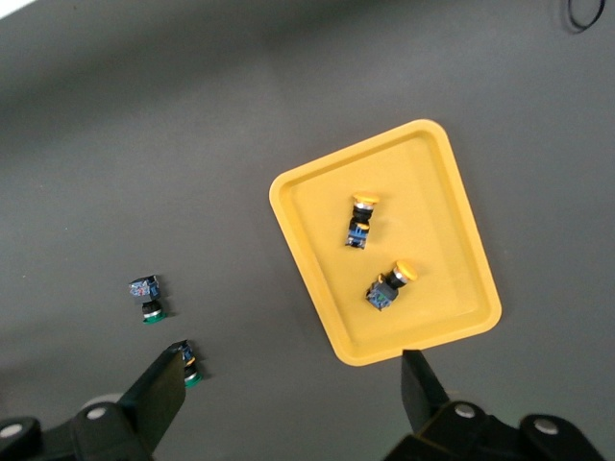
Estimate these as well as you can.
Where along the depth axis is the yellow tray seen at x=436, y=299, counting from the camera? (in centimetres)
That's 58.9 cm.
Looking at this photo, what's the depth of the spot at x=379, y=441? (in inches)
Looks like 26.6 in.
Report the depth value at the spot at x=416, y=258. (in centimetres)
That's 57.7 cm.
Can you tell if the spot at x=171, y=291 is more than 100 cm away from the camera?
No.
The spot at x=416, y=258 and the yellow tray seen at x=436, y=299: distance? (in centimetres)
Somewhere around 7.5 cm.
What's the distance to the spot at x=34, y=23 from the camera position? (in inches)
I'd estimate 22.4 in.
